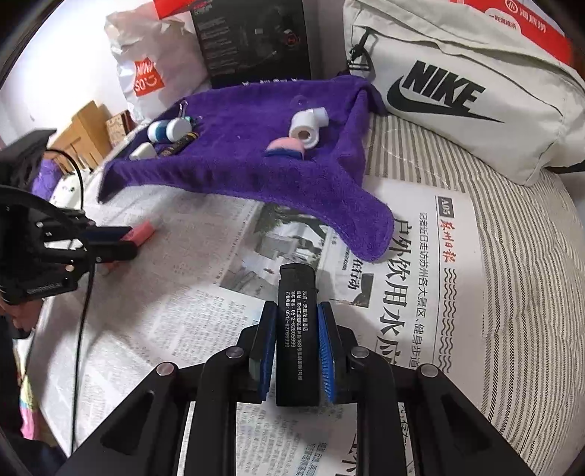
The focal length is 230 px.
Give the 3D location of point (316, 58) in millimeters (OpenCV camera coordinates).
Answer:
(43, -335, 329)

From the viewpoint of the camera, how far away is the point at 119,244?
0.514ft

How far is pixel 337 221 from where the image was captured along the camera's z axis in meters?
0.152

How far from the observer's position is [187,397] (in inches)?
2.31

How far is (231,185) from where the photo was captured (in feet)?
0.604

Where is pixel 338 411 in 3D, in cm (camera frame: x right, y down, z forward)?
(2.2, 8.5, 8.7)

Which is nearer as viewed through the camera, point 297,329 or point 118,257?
point 297,329

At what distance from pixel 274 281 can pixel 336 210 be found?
6.1 centimetres

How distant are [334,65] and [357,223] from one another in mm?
416

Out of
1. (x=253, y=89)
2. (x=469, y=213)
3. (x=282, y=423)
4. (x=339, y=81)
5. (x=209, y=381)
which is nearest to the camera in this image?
(x=209, y=381)

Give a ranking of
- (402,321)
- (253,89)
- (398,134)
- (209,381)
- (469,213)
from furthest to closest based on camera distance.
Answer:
(253,89) > (398,134) > (469,213) > (402,321) > (209,381)

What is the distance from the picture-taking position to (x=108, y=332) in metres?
0.128

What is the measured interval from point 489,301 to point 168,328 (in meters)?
0.219

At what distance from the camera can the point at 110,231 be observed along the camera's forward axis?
0.165 metres

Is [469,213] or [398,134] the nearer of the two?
[469,213]

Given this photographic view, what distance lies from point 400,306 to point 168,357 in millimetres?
148

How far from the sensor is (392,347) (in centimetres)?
10.6

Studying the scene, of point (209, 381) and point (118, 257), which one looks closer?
point (209, 381)

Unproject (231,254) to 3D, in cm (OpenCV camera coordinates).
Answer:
(-4.4, 1.2, 16.1)

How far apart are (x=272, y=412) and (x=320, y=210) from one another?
0.428 feet

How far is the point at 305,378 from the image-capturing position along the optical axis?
9.2cm

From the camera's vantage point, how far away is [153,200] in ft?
0.719

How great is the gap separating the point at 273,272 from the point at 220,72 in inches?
16.71
